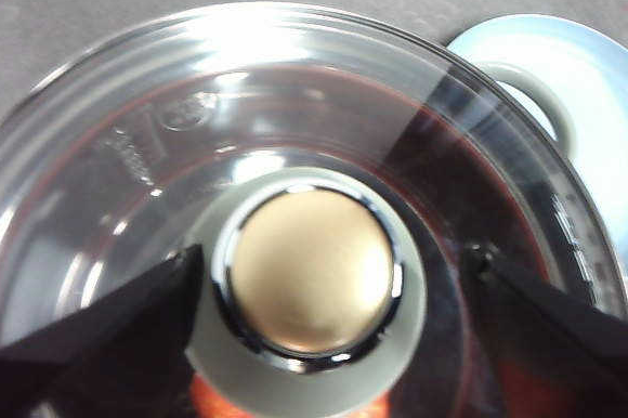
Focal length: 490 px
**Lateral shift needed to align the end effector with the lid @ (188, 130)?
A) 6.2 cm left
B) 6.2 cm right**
A)

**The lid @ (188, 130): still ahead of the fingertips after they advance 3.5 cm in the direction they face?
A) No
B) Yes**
B)

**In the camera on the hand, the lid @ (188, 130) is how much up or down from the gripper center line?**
0.9 cm up

